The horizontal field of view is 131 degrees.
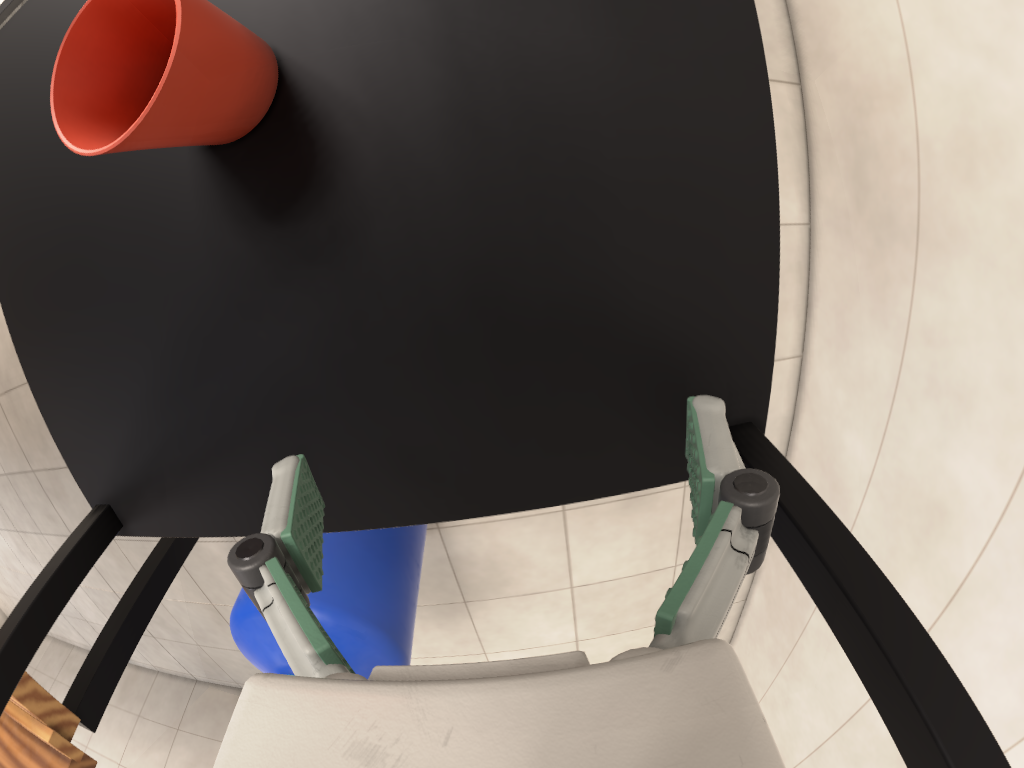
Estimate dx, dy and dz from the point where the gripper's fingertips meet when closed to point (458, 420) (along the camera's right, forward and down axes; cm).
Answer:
(-2.3, 8.7, -0.6)

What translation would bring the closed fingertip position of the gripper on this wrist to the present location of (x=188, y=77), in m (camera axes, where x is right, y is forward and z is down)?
(-0.101, -0.061, -0.127)

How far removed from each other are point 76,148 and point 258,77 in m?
0.084

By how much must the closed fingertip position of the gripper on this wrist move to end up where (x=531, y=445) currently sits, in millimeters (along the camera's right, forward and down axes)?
(17, 96, 9)

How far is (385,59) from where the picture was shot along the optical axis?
16.2cm

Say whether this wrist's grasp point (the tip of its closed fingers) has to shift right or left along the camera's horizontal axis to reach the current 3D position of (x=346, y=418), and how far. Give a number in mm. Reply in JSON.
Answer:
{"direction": "left", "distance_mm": 86}

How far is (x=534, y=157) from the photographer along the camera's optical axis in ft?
0.614

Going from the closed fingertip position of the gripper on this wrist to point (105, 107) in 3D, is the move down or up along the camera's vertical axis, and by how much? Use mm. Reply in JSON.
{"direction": "up", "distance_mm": 140}

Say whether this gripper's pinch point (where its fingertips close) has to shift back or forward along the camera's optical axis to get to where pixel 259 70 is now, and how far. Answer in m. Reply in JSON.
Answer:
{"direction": "back", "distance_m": 0.018}

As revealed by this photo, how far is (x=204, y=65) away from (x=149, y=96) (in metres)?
0.074

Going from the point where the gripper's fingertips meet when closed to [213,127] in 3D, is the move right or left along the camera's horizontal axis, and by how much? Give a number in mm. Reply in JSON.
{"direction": "left", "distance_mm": 117}

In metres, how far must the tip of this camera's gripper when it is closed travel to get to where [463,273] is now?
0.096

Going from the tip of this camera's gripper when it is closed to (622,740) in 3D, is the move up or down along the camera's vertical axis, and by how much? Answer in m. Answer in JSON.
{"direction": "down", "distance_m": 0.017}

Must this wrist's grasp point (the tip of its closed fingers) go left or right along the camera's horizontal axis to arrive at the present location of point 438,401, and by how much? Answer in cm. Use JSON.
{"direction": "left", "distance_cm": 3.3}

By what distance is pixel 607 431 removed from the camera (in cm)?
25.1

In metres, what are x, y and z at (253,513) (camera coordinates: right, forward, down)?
(-0.179, 0.266, 0.090)

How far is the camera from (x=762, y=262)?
21.3 centimetres

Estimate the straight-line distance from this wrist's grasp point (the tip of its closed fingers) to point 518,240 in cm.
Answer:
10.5

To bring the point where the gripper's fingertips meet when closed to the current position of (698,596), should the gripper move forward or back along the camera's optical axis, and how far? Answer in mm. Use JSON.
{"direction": "back", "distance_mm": 82}
